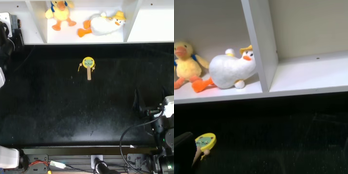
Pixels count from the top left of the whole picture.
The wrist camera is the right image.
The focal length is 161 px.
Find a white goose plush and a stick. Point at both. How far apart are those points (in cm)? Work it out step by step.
White goose plush: at (231, 69), depth ≈ 34.0 cm
Stick: at (204, 143), depth ≈ 33.3 cm
Difference across the image ≈ 16.5 cm
Depth difference = 34.0 − 33.3 = 0.7 cm
Distance = √(difference across the image² + depth difference²) = √(16.5² + 0.7²) = 16.5 cm
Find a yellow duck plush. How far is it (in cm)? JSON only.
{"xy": [184, 64], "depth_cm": 43.7}
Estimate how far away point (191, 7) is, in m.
0.429
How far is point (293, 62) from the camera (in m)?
0.448
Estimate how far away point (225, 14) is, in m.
0.427
